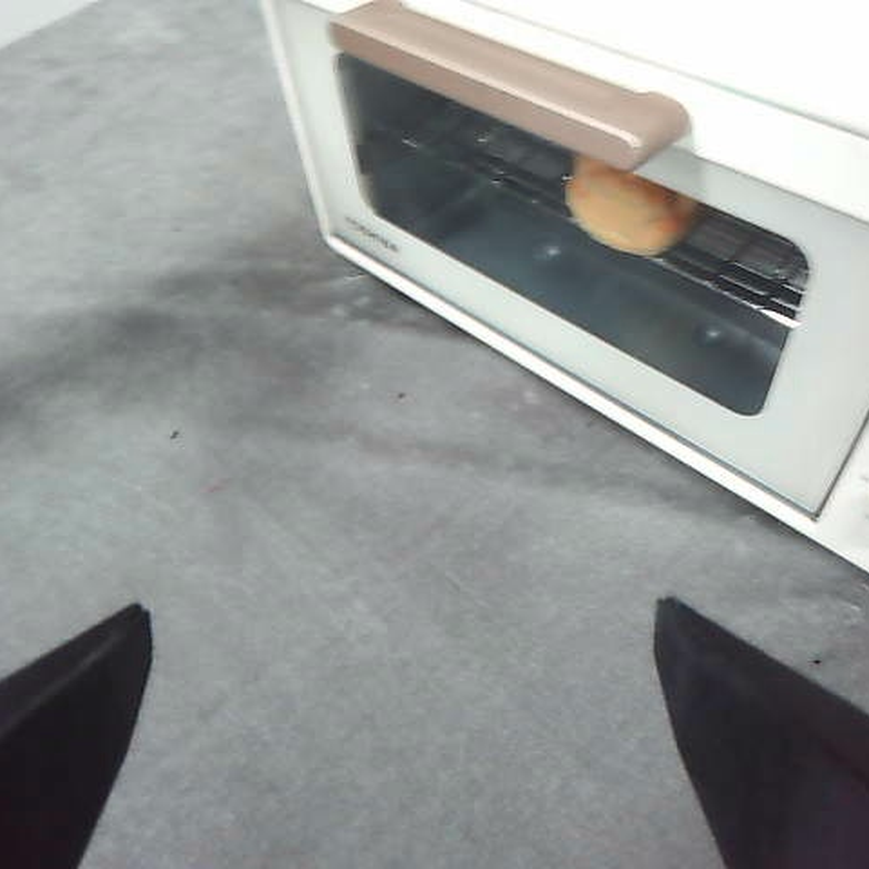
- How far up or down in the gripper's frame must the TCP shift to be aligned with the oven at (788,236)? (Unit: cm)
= up 3.8
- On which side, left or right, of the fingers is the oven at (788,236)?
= right
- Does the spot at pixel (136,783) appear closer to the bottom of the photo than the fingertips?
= yes
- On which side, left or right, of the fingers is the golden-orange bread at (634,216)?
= right
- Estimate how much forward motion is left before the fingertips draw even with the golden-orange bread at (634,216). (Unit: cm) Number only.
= 23.1
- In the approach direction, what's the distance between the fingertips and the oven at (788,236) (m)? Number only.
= 0.148
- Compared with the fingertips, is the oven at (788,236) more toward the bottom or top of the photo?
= top
